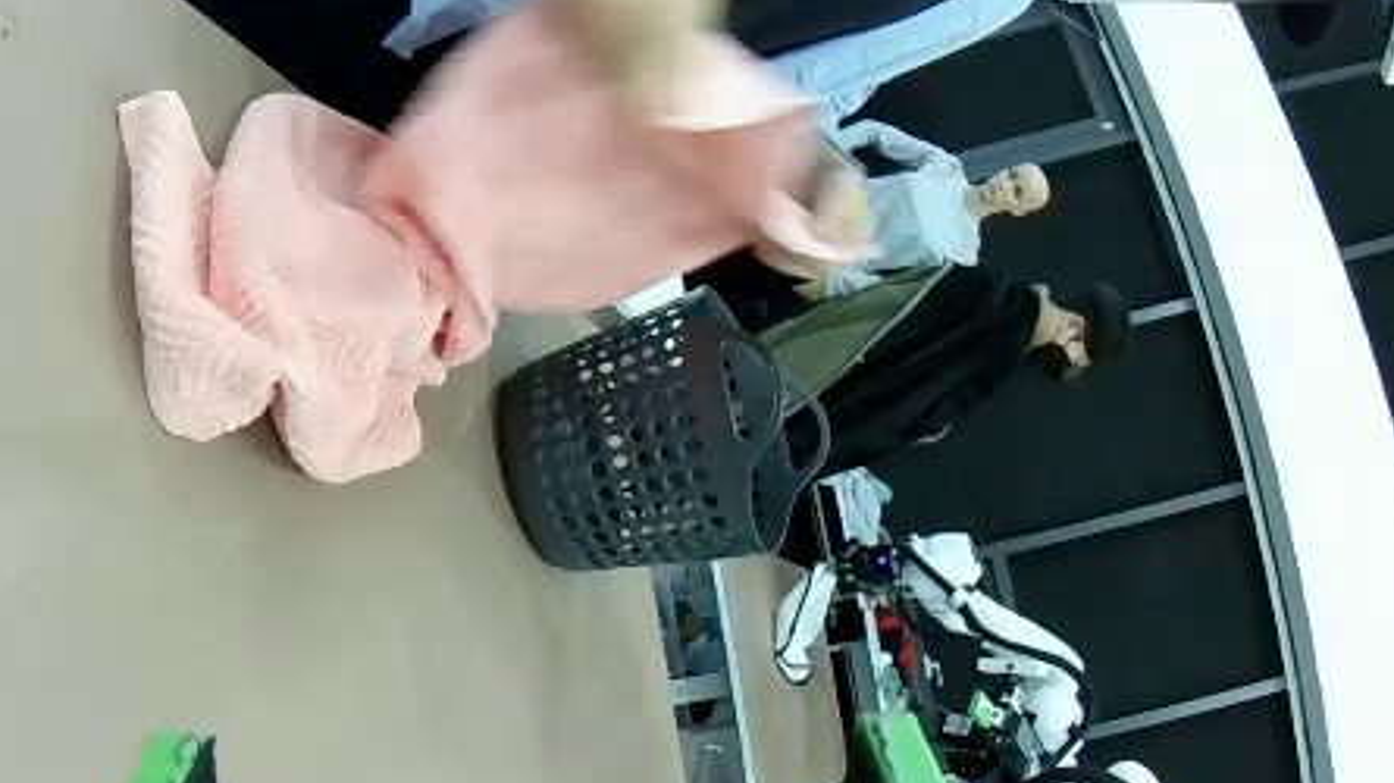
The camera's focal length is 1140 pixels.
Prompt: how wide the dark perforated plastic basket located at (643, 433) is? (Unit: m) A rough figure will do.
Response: About 0.21 m.

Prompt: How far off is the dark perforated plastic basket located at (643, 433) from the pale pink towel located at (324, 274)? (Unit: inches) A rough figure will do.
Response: It's about 13 in.

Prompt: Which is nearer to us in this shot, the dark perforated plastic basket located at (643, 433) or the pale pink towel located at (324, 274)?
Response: The pale pink towel is closer.

